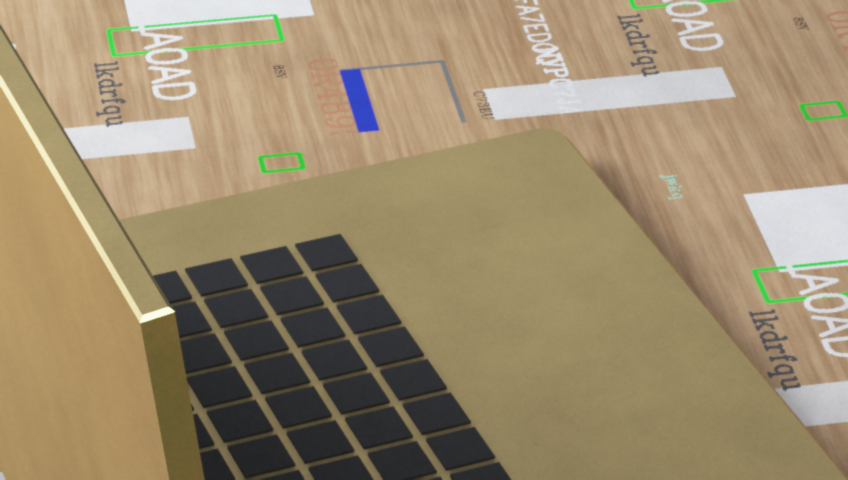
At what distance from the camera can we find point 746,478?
1060 mm

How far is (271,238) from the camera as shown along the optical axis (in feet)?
3.828

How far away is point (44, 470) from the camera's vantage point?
3.242 feet

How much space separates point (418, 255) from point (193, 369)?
0.095 metres

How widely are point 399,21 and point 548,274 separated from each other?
0.189m

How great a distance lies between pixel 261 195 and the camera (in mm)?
1188

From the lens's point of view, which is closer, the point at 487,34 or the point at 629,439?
the point at 629,439

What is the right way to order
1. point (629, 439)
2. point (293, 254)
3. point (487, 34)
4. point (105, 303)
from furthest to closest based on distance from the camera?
point (487, 34) > point (293, 254) > point (629, 439) > point (105, 303)

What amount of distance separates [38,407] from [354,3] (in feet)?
1.277

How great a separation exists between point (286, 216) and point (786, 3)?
242 millimetres

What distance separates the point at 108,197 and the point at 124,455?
0.369 meters

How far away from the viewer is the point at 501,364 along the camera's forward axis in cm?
110.8

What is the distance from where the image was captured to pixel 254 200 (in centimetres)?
118.6

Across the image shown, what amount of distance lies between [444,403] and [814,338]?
13.1 cm

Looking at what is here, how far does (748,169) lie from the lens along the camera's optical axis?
1.224 m

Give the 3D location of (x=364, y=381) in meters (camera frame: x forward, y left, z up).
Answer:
(1.099, 0.018, -0.044)

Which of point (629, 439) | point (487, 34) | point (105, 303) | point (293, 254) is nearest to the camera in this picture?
point (105, 303)

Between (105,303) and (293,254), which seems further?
(293,254)

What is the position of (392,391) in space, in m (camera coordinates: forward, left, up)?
(1.096, 0.010, -0.047)

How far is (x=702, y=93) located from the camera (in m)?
1.265

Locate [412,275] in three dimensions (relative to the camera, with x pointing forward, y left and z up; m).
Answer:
(1.149, 0.004, -0.011)

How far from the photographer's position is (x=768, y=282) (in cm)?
116.7

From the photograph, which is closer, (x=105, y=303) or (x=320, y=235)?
(x=105, y=303)
